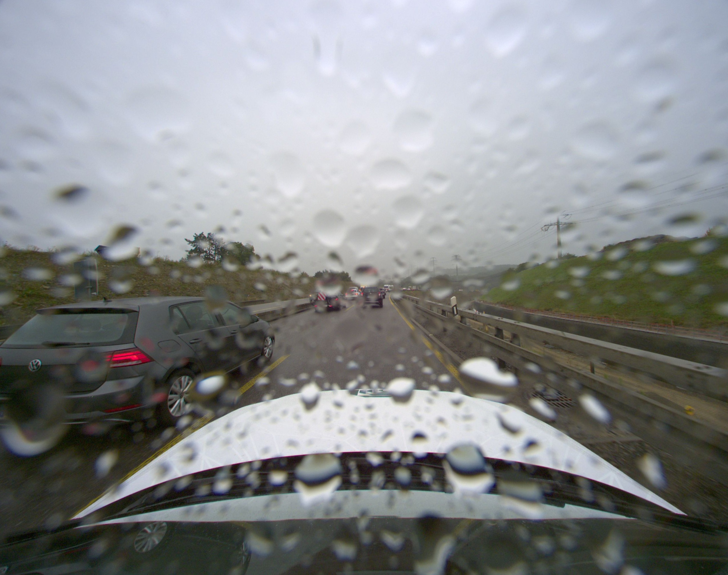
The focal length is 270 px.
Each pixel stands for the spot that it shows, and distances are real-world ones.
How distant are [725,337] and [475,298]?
172 feet

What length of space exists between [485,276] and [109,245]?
38769 mm

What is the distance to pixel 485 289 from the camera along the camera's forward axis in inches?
239

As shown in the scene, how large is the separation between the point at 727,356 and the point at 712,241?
4301cm

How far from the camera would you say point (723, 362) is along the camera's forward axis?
107ft

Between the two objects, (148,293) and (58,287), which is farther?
(148,293)

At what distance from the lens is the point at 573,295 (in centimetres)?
7708

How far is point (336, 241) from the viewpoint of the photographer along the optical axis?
17.1 m

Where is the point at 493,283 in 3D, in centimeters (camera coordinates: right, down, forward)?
(294, -7, 645)

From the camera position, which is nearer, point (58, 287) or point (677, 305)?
point (58, 287)

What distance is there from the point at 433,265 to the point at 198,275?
128 ft

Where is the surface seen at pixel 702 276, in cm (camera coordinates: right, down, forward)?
(5784, -170, 4723)

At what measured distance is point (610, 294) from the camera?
208 ft

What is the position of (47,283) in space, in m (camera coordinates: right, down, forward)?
(-22.10, -0.19, 18.69)

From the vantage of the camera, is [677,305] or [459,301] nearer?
[459,301]

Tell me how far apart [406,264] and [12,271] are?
102 feet

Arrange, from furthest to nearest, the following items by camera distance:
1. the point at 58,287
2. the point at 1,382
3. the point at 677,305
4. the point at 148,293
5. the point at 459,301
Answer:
the point at 677,305 → the point at 148,293 → the point at 58,287 → the point at 459,301 → the point at 1,382

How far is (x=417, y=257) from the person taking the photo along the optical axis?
102ft

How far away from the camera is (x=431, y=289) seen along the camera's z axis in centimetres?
700

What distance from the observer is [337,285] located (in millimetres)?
17349

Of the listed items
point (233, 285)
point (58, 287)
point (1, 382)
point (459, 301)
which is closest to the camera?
point (1, 382)

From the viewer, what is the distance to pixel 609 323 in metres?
50.9

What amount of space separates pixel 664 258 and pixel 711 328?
38444 millimetres
